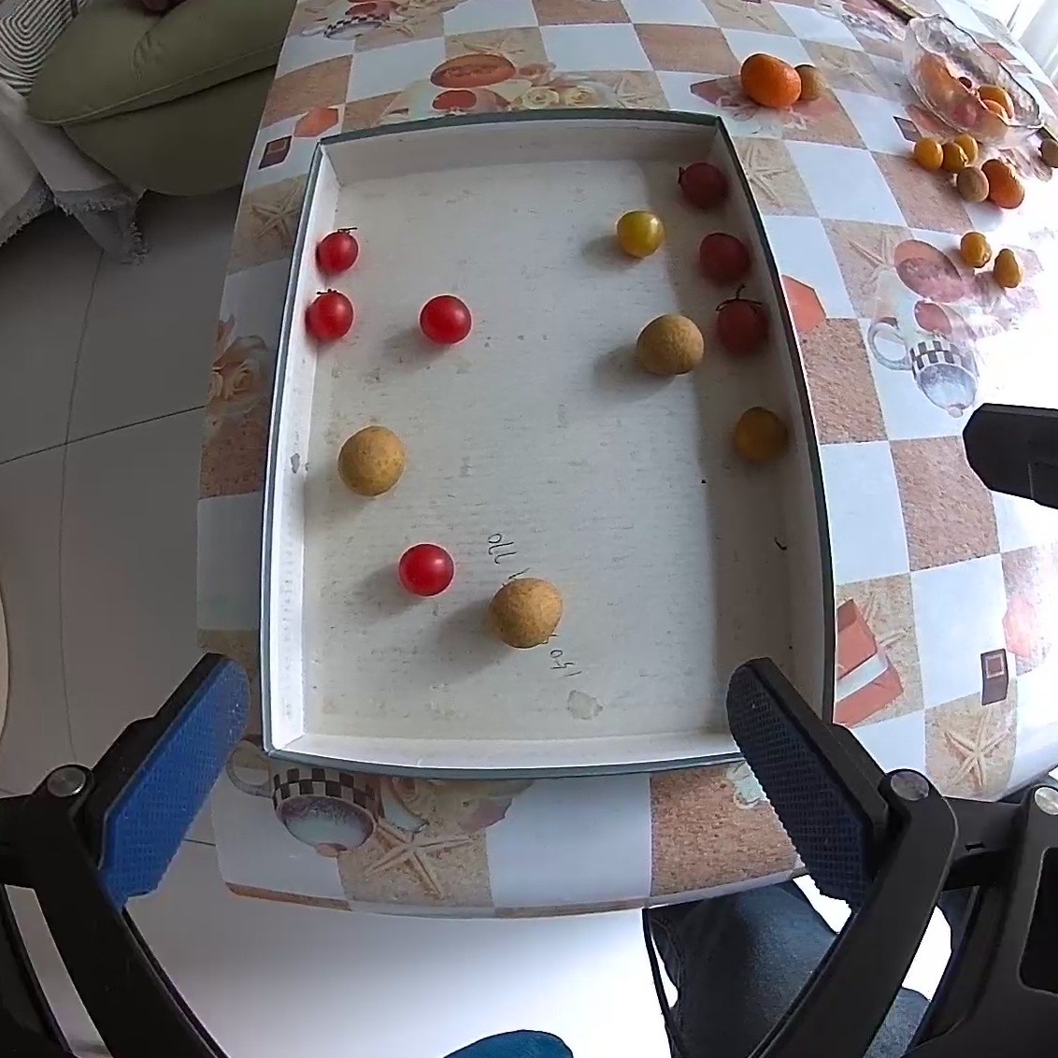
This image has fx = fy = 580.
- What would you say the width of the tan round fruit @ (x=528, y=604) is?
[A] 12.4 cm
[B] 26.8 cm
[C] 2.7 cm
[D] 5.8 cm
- [C] 2.7 cm
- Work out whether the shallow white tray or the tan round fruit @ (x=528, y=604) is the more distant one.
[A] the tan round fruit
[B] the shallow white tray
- [B] the shallow white tray
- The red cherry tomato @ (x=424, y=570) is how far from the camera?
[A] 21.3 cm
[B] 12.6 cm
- [A] 21.3 cm
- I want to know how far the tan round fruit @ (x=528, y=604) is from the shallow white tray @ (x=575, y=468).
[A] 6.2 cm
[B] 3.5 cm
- [A] 6.2 cm
